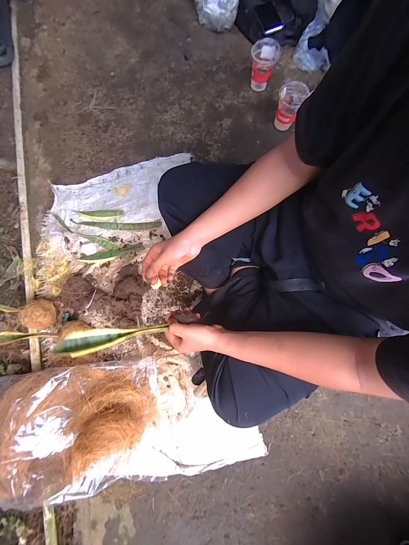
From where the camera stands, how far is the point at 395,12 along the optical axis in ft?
2.134

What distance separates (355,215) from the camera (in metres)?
0.297

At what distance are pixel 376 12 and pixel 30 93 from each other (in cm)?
111.9

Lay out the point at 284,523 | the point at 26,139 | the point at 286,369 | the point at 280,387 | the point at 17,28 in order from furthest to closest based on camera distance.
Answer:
the point at 17,28 → the point at 26,139 → the point at 284,523 → the point at 280,387 → the point at 286,369

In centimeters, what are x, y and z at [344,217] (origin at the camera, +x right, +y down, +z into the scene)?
(19.5, -7.6, 31.7)

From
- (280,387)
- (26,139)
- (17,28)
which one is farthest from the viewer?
(17,28)

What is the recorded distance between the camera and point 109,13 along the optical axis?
91.8cm

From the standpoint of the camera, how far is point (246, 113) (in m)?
0.806

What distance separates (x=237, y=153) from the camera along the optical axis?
78.5 centimetres

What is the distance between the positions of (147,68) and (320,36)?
24.31 inches

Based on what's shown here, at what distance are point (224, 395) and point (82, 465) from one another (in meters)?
0.325

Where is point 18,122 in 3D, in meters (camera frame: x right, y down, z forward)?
(-0.637, -0.513, 0.778)

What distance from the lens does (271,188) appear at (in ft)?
1.363

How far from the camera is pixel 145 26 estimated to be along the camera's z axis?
903mm

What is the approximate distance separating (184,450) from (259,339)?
1.410ft

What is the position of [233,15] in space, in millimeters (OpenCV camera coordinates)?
(108, -970, 859)

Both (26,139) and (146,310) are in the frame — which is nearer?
(146,310)

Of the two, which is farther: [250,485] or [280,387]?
[250,485]

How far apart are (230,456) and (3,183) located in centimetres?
108.0

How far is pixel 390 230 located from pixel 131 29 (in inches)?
48.46

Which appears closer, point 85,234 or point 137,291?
point 137,291

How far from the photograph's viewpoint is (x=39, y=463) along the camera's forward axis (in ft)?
1.789

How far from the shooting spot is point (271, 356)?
1.277 ft
